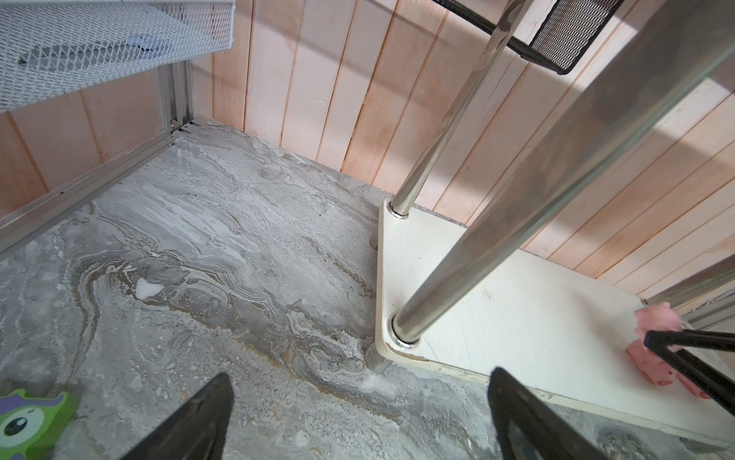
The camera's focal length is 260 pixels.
To align with the gripper, the pink pig at (657, 318) must be shifted in the image frame to the left.
Decreasing the gripper's distance from the chrome leg at (575, 157) requires a lateral move to the right.
Toward the chrome leg at (575, 157), the pink pig at (657, 318) must move in the image in this vertical direction: up.
Against the pink pig at (657, 318), in depth from the camera, the chrome leg at (575, 157) is closer.
